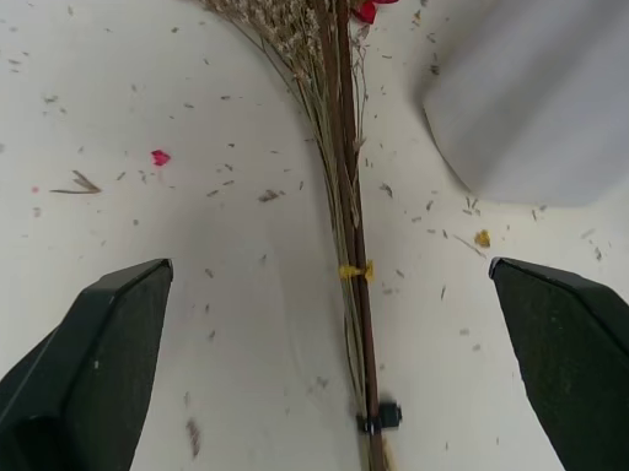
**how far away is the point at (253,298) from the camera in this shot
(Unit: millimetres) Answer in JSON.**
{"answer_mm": 162}

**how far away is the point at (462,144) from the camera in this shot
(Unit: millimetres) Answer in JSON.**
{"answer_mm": 175}

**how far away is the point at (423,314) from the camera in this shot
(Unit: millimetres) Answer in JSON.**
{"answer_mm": 168}

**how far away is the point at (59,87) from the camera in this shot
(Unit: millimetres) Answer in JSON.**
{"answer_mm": 171}

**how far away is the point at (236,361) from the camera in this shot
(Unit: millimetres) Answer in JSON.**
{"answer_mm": 155}

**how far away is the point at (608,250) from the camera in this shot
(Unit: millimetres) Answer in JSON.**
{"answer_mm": 185}

